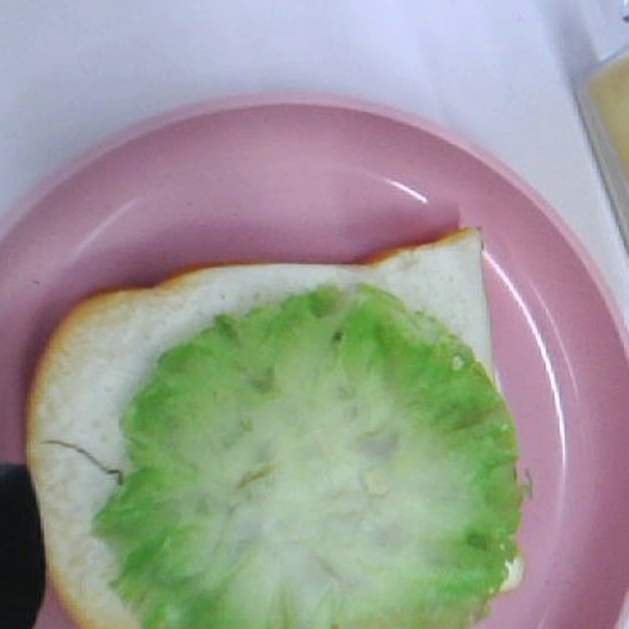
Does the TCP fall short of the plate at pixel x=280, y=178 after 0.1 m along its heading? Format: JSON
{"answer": true}
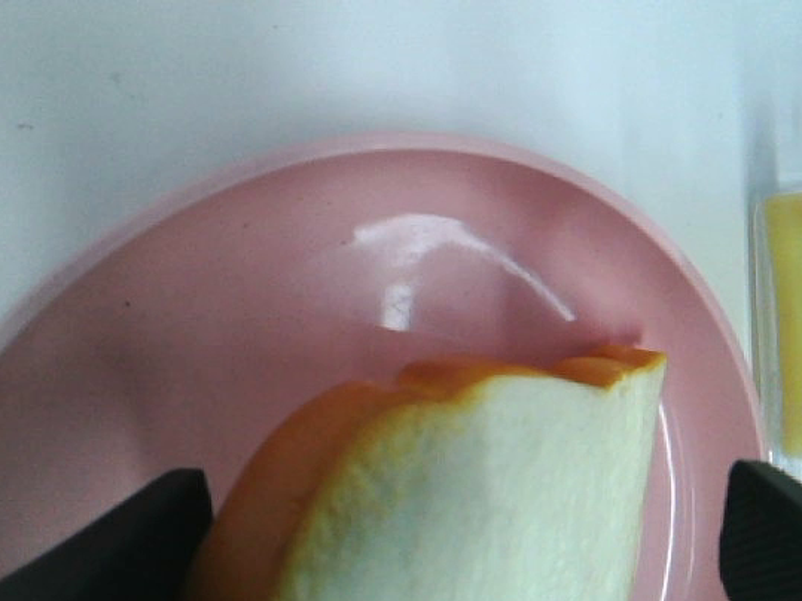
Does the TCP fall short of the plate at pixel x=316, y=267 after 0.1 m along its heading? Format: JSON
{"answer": false}
